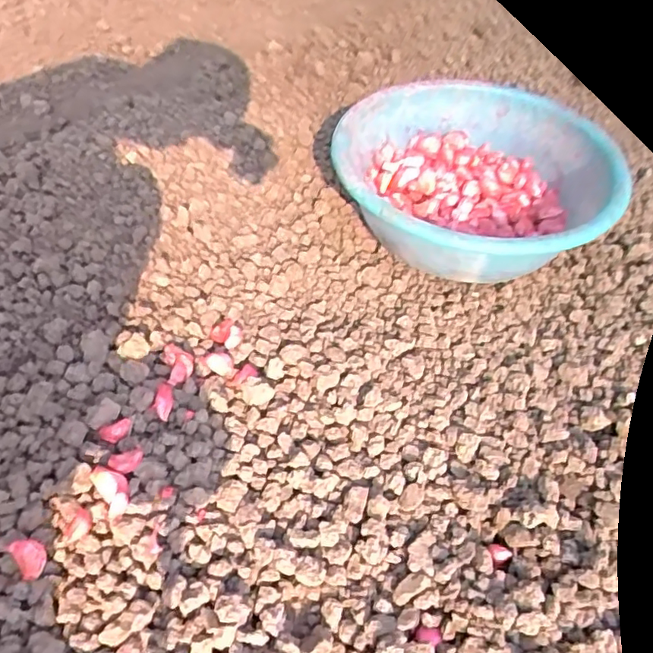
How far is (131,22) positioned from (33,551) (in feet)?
3.623

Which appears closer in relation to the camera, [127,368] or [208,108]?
[127,368]

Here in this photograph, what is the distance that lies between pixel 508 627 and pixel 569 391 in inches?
9.45

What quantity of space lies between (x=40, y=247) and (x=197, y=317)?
0.728 feet

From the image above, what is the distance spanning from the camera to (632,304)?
2.102 ft

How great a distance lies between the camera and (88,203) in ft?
2.307

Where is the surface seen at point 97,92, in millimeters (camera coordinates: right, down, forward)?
(-416, -426, 1032)

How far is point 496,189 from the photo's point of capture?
0.722m

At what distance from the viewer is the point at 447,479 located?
0.487 metres

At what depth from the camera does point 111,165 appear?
751 mm

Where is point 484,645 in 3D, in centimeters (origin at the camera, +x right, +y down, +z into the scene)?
(11.1, 22.5, 39.9)

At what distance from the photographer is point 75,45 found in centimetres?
102.7

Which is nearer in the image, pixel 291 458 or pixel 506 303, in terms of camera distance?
pixel 291 458

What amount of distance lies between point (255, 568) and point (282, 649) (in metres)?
0.059

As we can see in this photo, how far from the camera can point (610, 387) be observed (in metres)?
0.555

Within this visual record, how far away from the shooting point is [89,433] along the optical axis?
0.495 metres

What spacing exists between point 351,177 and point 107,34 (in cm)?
79.6

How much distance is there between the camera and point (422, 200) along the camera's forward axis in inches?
27.43

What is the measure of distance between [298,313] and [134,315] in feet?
0.558

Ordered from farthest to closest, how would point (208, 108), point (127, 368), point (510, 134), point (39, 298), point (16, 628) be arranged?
1. point (208, 108)
2. point (510, 134)
3. point (39, 298)
4. point (127, 368)
5. point (16, 628)

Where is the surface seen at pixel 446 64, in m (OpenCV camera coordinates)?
(0.213, -0.464, 1.004)

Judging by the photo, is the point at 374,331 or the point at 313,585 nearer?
the point at 313,585

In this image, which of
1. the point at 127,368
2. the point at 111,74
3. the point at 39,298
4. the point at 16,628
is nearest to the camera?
the point at 16,628
